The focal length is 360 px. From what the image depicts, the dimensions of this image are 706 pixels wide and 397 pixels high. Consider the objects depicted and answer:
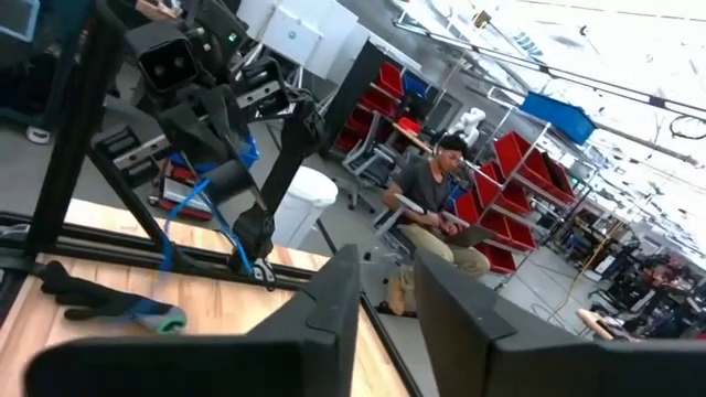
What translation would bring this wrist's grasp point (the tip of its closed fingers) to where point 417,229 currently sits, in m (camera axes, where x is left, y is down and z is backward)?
(-0.415, 0.183, -2.311)

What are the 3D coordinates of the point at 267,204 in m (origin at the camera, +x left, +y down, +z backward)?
(0.186, 0.009, -0.762)

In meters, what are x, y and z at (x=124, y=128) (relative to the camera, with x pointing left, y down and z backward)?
(0.208, -0.065, -0.318)

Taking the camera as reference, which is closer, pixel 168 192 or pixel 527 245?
pixel 168 192

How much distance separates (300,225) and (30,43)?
1.82 meters

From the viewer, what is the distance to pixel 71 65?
1.98 meters

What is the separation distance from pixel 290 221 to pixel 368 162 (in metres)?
2.01

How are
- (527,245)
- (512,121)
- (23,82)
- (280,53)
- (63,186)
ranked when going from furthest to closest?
(280,53) → (527,245) → (512,121) → (23,82) → (63,186)

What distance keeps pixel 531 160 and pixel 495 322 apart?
353.9 centimetres

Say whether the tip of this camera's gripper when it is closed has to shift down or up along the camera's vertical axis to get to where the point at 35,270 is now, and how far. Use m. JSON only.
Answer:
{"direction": "down", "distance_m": 0.095}

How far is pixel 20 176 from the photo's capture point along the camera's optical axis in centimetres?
174.4

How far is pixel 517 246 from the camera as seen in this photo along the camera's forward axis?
3.67 m

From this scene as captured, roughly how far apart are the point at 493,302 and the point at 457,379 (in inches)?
0.75

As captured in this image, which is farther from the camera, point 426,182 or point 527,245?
point 527,245

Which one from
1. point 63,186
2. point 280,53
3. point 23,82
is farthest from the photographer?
point 280,53

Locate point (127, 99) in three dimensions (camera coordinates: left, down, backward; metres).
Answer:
(1.548, -0.684, -2.405)

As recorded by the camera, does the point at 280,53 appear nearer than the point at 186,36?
No

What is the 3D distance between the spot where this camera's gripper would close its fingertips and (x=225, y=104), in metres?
0.28

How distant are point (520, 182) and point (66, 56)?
3.39 m

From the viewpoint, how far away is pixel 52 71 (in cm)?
204.2

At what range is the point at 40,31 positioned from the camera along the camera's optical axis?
1.84 metres

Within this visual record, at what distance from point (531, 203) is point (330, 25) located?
134.77 inches

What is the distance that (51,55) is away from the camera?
1.97 m

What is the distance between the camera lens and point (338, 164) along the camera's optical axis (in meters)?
4.81

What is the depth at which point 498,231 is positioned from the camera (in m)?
3.49

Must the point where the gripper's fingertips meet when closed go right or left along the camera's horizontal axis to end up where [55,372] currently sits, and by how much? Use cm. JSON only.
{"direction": "left", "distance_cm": 4.0}

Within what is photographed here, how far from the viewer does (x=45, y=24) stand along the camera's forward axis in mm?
1837
